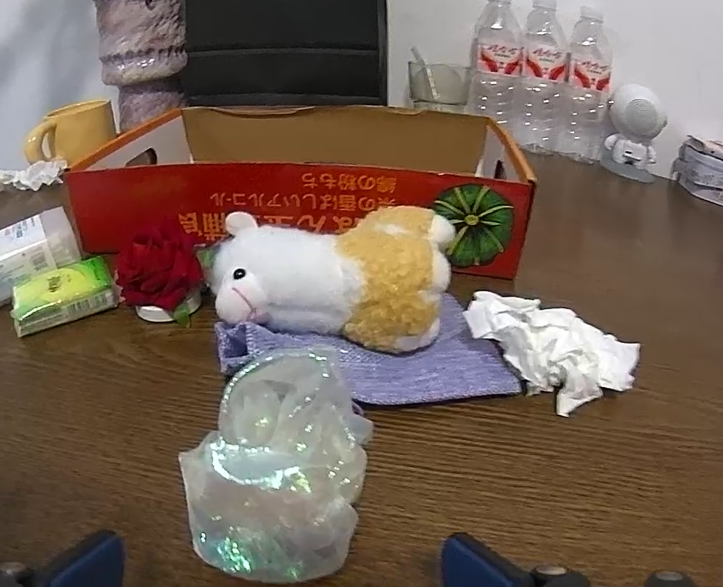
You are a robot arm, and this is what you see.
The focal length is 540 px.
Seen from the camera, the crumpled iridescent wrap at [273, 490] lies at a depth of 14.6 centimeters.
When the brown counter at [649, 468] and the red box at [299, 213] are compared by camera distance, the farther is the red box.
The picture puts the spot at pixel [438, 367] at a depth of 26.4 centimeters.
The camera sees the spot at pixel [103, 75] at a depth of 67.8 centimeters.
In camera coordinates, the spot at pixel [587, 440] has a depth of 23.7 centimeters.
